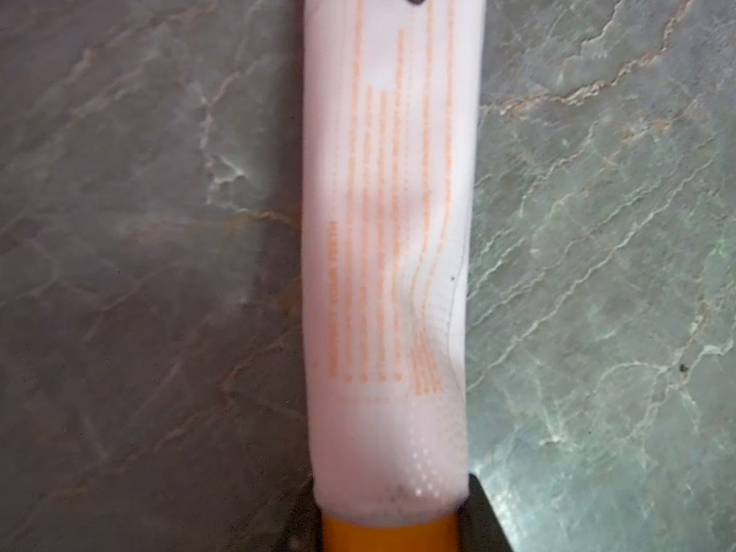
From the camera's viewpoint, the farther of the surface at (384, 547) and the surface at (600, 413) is the surface at (600, 413).
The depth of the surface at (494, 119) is 11.5 cm.
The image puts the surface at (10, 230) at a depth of 9.0 cm.
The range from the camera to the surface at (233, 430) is 9.9 cm.
